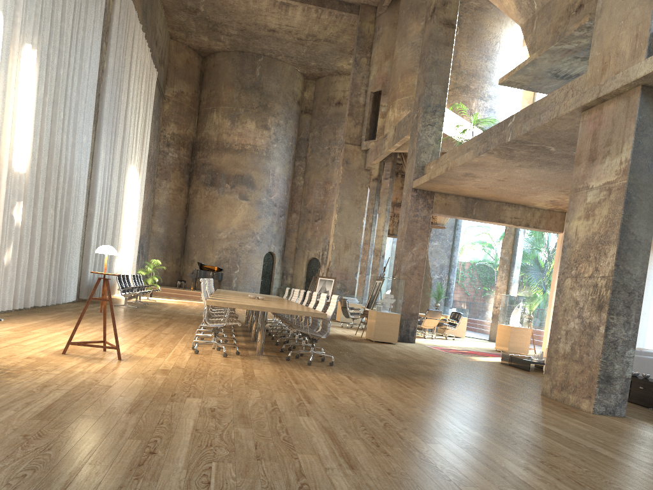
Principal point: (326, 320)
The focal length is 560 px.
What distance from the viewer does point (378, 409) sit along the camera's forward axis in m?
5.39

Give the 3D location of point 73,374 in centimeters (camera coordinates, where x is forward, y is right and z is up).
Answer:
(529, -239, -50)

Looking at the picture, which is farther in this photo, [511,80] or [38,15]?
[511,80]

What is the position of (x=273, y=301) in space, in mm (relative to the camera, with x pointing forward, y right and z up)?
(9996, -950, 345)

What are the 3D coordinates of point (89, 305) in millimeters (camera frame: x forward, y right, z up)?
(13639, -5766, 362)

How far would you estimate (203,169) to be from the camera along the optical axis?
26.7 m

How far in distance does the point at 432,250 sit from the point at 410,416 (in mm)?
16387

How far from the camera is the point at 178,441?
3580 mm

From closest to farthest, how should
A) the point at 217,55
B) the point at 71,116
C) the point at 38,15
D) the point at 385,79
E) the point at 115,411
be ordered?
the point at 115,411, the point at 38,15, the point at 71,116, the point at 385,79, the point at 217,55

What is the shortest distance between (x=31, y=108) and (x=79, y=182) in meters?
3.31

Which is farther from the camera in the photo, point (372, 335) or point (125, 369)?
point (372, 335)

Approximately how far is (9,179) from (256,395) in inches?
248

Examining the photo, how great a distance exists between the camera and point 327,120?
90.4ft

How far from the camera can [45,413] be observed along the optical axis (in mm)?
3866

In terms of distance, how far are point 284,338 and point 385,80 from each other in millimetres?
13619

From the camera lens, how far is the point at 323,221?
27583mm

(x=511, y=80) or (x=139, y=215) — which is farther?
(x=139, y=215)

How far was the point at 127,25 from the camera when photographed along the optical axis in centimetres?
1582

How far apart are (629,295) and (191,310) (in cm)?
1254

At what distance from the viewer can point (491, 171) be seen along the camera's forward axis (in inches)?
444

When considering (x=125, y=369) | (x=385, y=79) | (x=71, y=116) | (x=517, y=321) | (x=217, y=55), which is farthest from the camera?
(x=517, y=321)

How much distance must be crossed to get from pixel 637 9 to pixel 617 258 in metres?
2.98

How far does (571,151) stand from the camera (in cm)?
931
